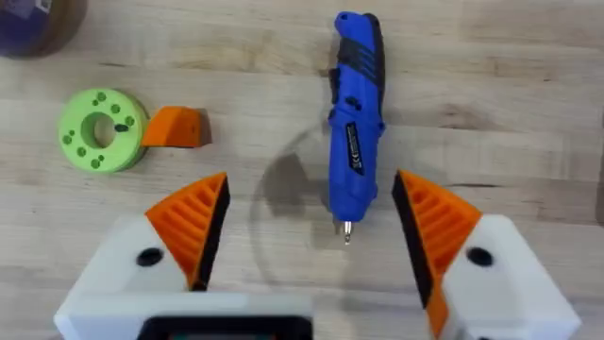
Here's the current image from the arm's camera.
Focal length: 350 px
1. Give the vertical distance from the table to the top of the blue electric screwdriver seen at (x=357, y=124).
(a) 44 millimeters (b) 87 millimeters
(a) 44 millimeters
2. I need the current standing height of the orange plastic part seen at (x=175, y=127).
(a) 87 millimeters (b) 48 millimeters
(a) 87 millimeters
